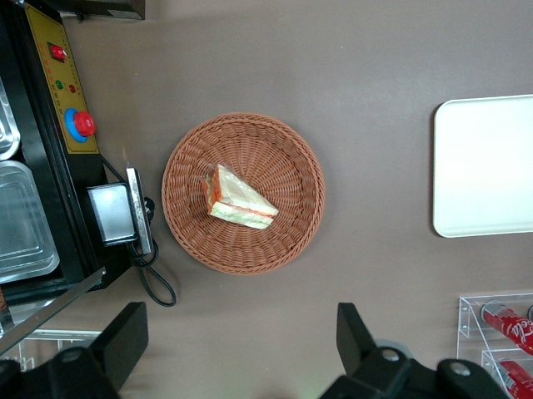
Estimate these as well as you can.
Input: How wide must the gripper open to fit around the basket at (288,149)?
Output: Approx. 292 millimeters.
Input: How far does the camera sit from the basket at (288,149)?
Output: Approx. 590 millimeters.
